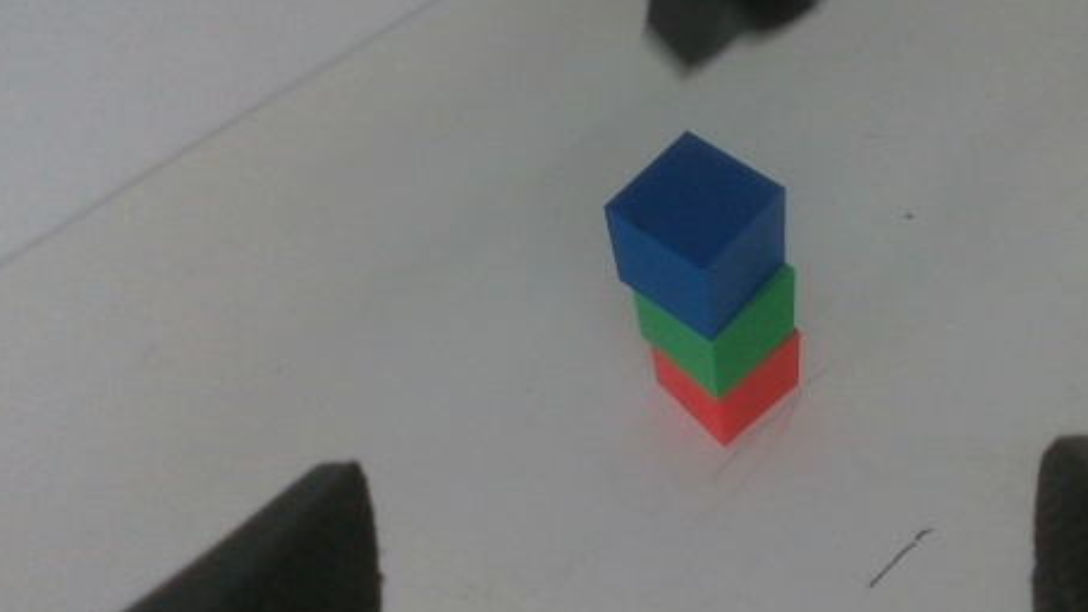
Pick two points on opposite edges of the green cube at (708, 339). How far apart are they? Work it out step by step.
Real size ≈ 6.0 cm
Opposite edges: (661, 349), (792, 324)
Size in pixels = √((792 - 661)² + (349 - 324)²) = 133 px
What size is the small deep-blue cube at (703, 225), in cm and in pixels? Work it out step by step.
Real size ≈ 7.2 cm
Opposite edges: (639, 293), (754, 172)
Size in pixels = √((754 - 639)² + (293 - 172)²) = 167 px
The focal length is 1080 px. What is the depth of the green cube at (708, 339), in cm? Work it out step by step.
Depth = focal length · real size / size in pixels = 1080 · 6.0 / 133 = 48.7 cm
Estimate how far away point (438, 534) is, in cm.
51.0
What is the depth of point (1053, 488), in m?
0.11
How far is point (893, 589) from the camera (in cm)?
47.3
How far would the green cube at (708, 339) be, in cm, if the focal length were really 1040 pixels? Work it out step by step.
Depth = focal length · real size / size in pixels = 1040 · 6.0 / 133 = 46.9 cm
